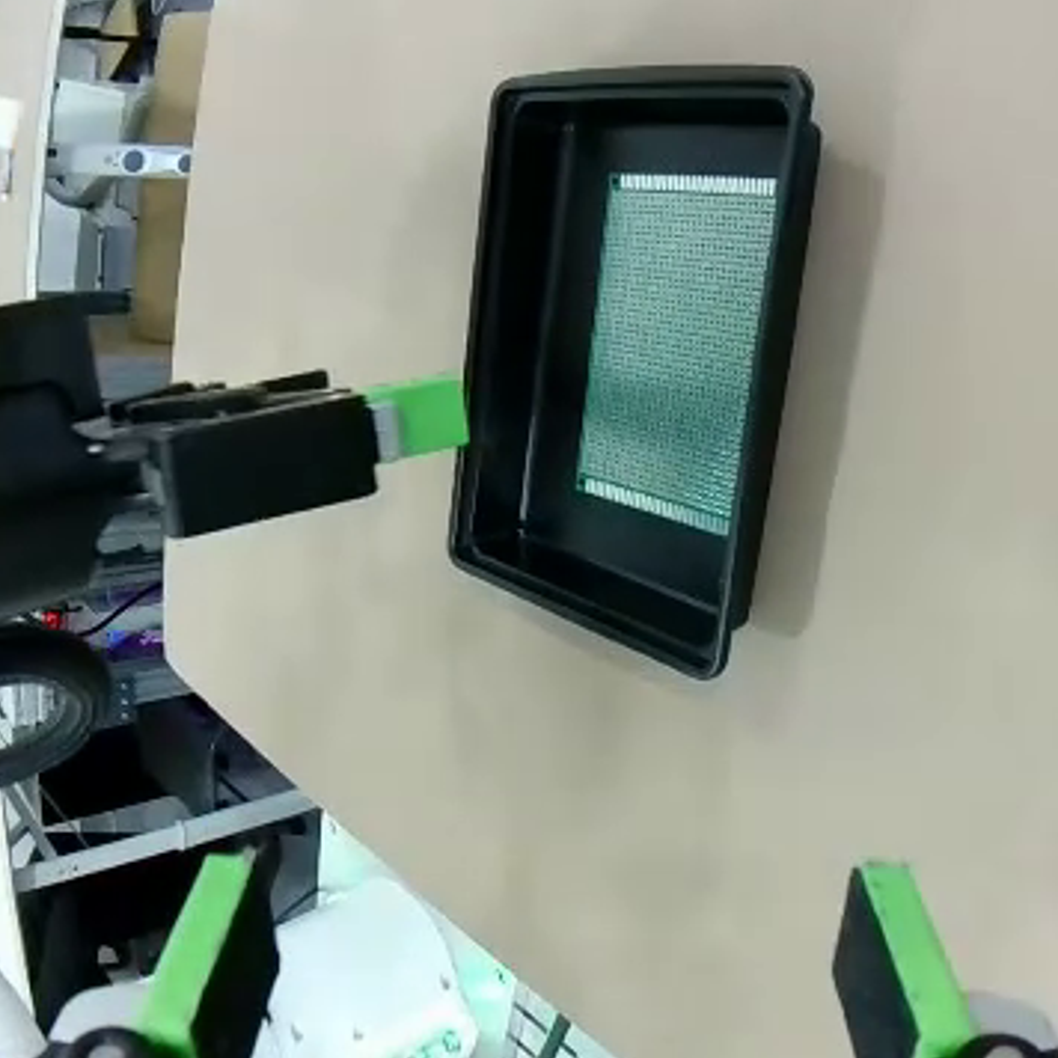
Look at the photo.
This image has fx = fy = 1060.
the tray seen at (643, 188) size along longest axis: 19.0cm.
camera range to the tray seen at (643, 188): 36.0cm.
